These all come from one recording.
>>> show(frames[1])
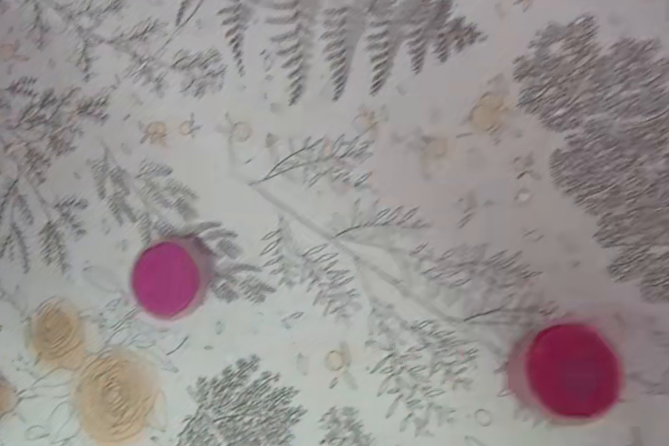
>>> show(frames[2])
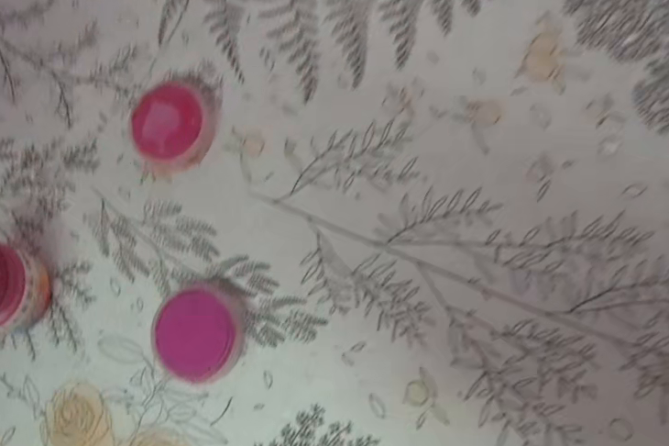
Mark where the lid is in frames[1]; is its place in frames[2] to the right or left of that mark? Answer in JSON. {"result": "left"}
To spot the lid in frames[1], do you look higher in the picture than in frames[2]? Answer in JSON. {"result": "no"}
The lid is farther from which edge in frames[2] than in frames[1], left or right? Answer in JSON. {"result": "right"}
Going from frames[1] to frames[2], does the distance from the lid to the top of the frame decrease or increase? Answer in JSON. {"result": "decrease"}
